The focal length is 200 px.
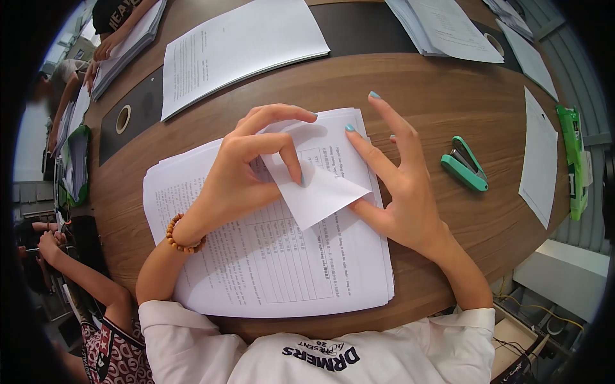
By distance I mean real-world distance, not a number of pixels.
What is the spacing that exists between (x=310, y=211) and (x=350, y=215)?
1.76 inches

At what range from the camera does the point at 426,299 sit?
24.4 centimetres

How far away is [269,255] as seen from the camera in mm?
197

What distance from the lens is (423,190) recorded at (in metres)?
0.160

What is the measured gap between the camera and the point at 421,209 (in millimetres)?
158

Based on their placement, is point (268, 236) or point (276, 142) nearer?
point (276, 142)

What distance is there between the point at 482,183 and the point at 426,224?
6.04 inches

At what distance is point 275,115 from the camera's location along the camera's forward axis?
0.162 meters

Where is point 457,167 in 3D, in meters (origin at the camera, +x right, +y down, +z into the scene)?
(0.191, -0.037, 0.215)

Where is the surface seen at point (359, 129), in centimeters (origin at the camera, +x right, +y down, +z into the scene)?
(4.5, -6.7, 19.4)

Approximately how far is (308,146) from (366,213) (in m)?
0.085

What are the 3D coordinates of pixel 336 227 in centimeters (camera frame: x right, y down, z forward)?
(2.0, 3.2, 19.2)

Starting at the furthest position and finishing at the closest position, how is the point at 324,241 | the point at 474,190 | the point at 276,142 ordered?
the point at 474,190 → the point at 324,241 → the point at 276,142

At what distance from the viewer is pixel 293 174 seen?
0.166 meters

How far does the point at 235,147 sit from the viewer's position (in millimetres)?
136

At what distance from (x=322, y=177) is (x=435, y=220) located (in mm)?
120

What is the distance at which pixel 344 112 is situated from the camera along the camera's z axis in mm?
193

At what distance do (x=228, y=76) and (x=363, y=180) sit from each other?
251 millimetres

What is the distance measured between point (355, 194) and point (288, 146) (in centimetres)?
7.2

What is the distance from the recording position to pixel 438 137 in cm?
23.4

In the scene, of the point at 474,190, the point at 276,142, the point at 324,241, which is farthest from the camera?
the point at 474,190

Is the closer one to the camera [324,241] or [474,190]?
[324,241]
